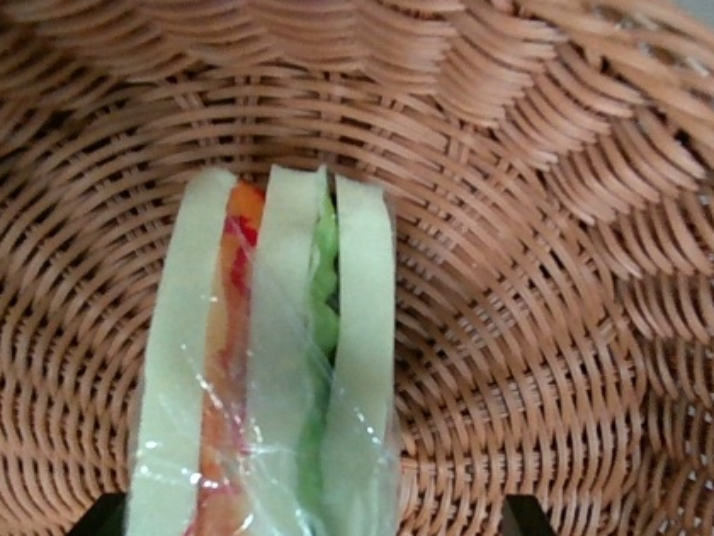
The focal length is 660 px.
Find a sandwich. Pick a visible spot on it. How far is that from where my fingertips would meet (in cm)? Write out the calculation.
Where the fingertips would meet: at (324, 508), depth ≈ 16.3 cm
Sandwich: at (271, 443), depth ≈ 12.6 cm
Forward = object depth - fingertip depth = 12.6 - 16.3 = -3.7 cm
Right of the fingertips ≈ -0.7 cm
Down from the fingertips ≈ -2.4 cm
Straight-line distance = sqrt(forward^2 + right^2 + down^2) = sqrt((-3.7)^2 + (-0.7)^2 + (-2.4)^2) = 4.5 cm
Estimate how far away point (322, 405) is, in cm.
13.2
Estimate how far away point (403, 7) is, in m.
0.129
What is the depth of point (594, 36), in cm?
11.8
